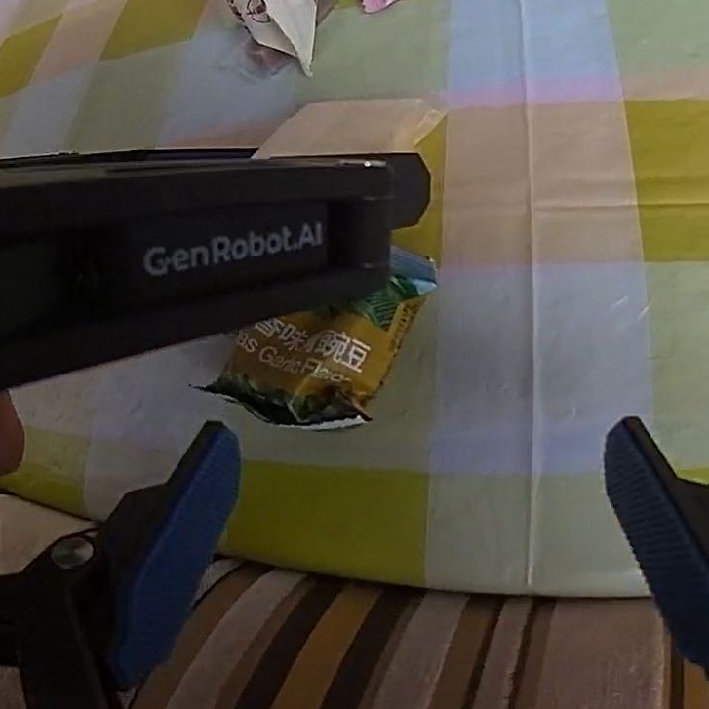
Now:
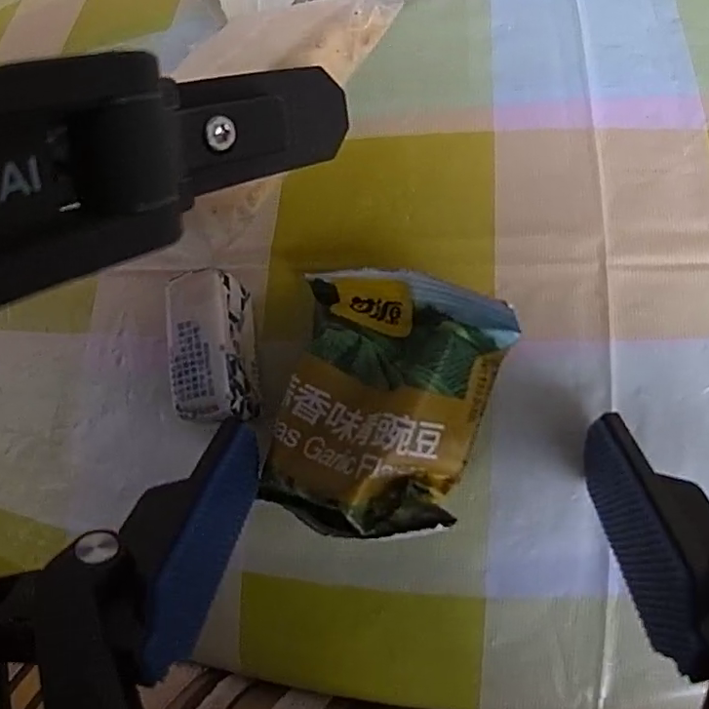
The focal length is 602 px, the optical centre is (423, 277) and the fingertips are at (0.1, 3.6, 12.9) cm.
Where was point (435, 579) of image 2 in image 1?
[382, 456]
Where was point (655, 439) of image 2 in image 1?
[568, 342]
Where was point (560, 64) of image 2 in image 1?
[503, 55]
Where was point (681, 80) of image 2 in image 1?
[603, 63]
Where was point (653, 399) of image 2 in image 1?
[569, 311]
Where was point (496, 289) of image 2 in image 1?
[442, 229]
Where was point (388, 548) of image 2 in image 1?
[326, 433]
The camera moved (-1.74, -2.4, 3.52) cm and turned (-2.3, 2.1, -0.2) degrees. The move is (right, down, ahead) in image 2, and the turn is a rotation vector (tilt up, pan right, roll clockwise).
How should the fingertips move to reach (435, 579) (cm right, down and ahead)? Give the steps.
In image 1: (382, 456)
Lens distortion: too large to triangulate
Depth ~ 11.8 cm
Right of the camera ~ 0.2 cm
Down from the camera ~ 6.5 cm
From the fingertips = (right, down, depth) - fingertips = (0.2, 6.5, 11.8) - (0.1, 3.6, 12.9) = (0.1, 2.9, -1.1) cm
Would closing now pinch that exact spot? no
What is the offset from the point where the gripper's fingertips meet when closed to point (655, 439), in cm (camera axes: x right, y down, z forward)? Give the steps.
In image 1: (568, 342)
Lens distortion: too large to triangulate
Depth ~ 11.9 cm
Right of the camera ~ 5.0 cm
Down from the camera ~ 3.5 cm
From the fingertips = (right, down, depth) - fingertips = (5.0, 3.5, 11.9) - (0.1, 3.6, 12.9) = (4.9, -0.1, -1.0) cm
Would closing now pinch that exact spot? maybe
